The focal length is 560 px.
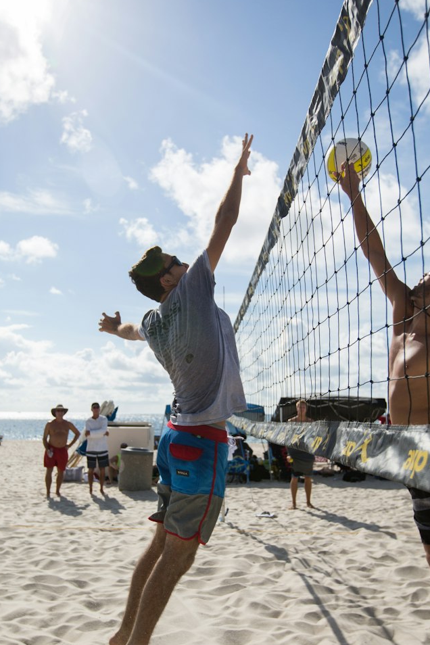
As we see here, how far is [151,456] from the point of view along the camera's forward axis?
888 cm

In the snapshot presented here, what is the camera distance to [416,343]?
2.07 m

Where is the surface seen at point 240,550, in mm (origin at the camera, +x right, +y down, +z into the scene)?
(220, 1976, 4654)

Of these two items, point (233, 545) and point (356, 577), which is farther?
point (233, 545)

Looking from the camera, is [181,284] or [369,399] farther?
[369,399]

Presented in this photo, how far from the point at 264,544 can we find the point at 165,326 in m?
3.50

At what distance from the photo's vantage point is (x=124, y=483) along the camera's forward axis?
8.76m

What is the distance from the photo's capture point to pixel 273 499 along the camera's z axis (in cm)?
794

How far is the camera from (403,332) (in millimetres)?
2193

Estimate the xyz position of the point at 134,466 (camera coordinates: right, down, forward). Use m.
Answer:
(-1.31, 2.35, 8.80)

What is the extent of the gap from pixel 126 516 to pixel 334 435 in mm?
4737

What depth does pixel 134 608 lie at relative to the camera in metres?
1.97

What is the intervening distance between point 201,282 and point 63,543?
378 cm

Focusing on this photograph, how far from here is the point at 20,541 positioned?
486 centimetres

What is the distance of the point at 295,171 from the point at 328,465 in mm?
8509

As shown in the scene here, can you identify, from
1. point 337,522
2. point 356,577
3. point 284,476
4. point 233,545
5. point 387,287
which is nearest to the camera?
point 387,287

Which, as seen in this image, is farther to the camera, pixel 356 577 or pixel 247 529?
pixel 247 529

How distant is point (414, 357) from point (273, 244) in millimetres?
2948

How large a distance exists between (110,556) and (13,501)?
145 inches

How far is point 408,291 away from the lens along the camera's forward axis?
7.43 ft

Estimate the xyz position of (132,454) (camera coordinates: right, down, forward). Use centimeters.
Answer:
(-135, 215, 886)

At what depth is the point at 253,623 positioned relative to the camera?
2.94 m

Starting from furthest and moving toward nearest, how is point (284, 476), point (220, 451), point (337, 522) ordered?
point (284, 476)
point (337, 522)
point (220, 451)
